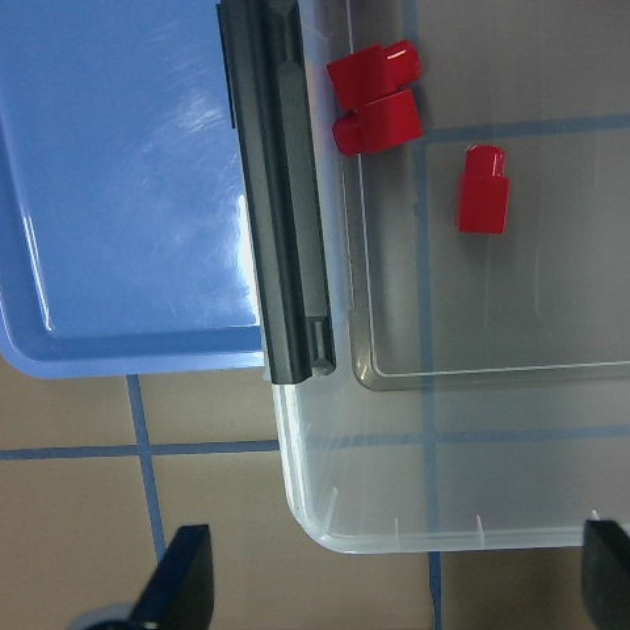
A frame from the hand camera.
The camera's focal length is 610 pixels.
Query: Give the lateral move that would center the gripper on the red block located at (483, 189). Answer in millimetres.
Result: 76 millimetres right
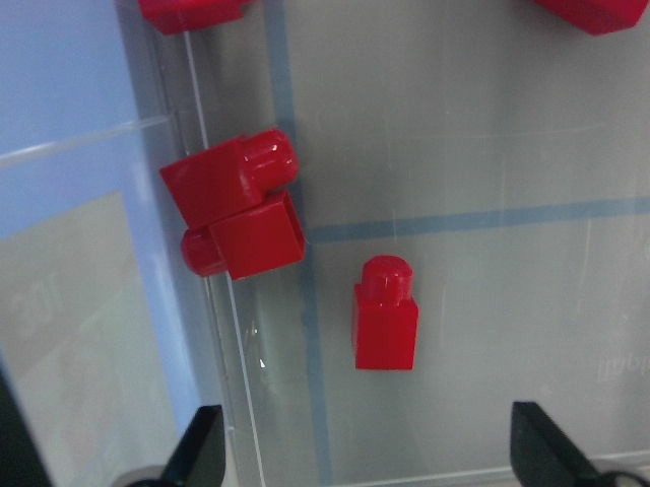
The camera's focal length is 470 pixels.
Query: Give the lateral move that would center the gripper on the red block located at (384, 319). Answer in millimetres.
Result: 16 millimetres right
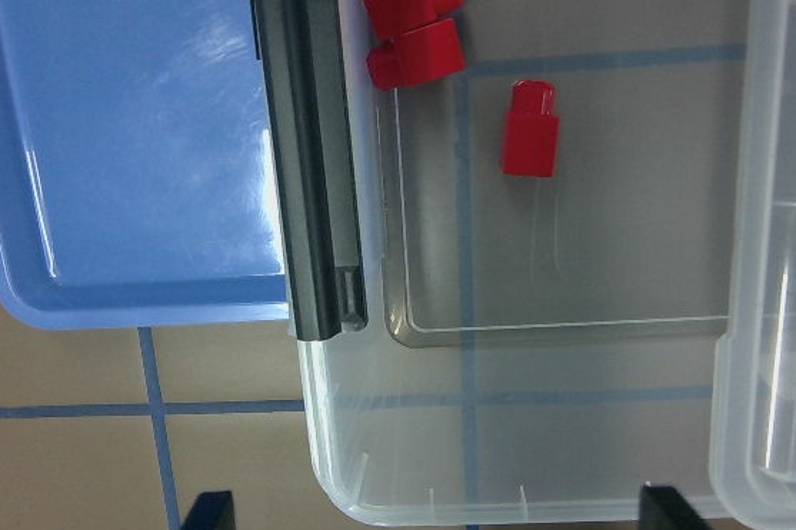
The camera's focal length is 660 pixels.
Query: Give the lateral move that would center the gripper on the lid located at (106, 70). Answer in millimetres.
Result: 199 millimetres left
